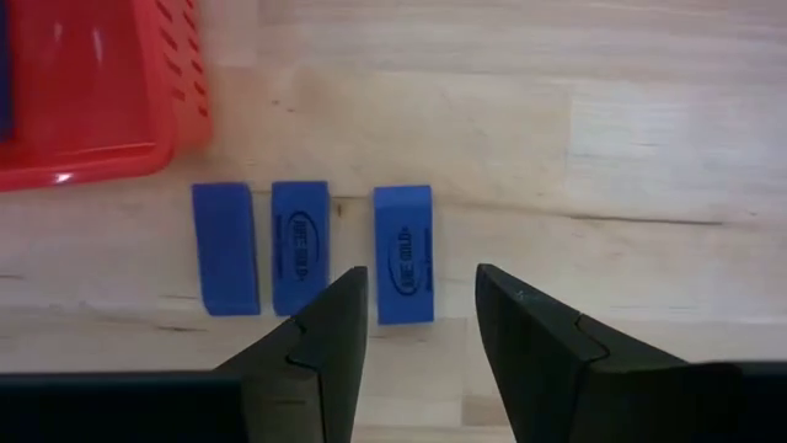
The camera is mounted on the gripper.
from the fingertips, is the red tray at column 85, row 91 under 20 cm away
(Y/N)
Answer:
Y.
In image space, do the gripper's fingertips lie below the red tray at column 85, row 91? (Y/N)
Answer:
Y.
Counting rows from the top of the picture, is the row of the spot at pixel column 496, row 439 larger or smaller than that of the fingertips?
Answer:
Larger.
